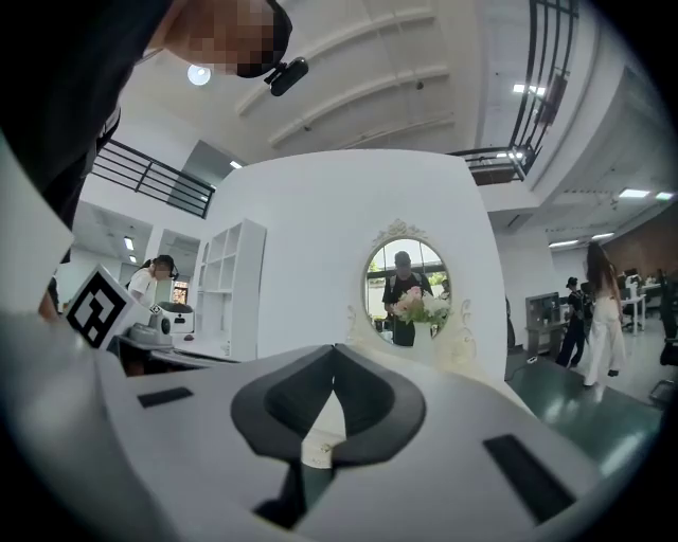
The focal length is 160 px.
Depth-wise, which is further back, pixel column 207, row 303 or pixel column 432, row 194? Pixel column 207, row 303.
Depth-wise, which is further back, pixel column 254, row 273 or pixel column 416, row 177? Pixel column 254, row 273.
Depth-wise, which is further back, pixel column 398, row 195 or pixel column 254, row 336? Pixel column 254, row 336.
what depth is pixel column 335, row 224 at 45.9 in.
